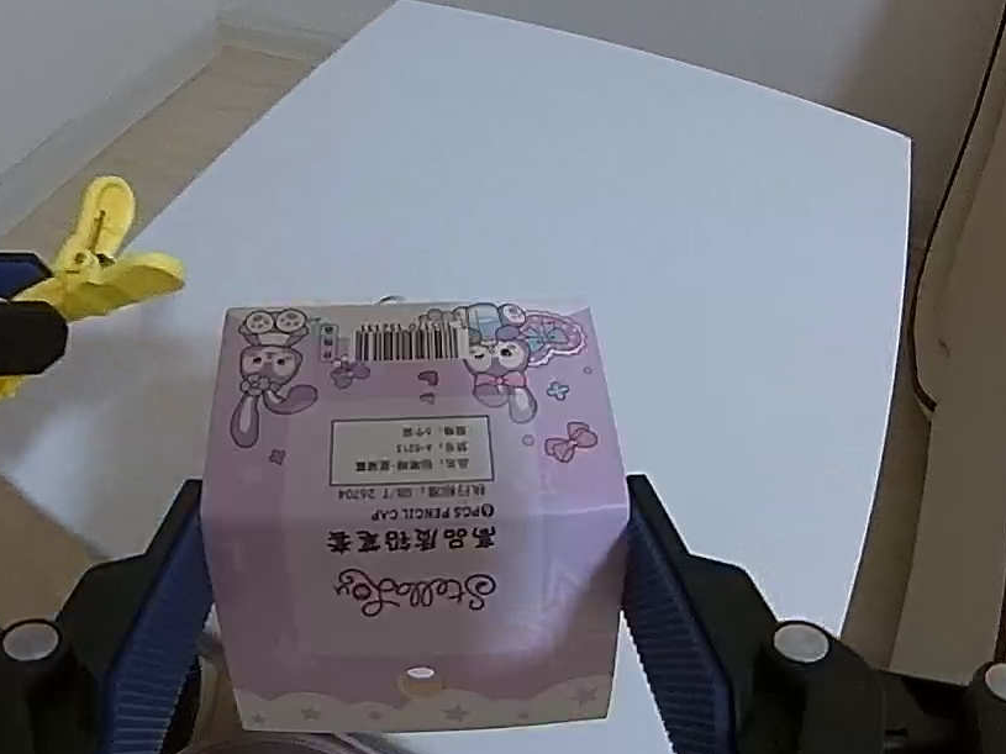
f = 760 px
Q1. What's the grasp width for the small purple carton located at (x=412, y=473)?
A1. 6.2 centimeters or so.

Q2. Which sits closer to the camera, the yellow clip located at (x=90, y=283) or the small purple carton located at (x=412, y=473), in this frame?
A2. It's the small purple carton.

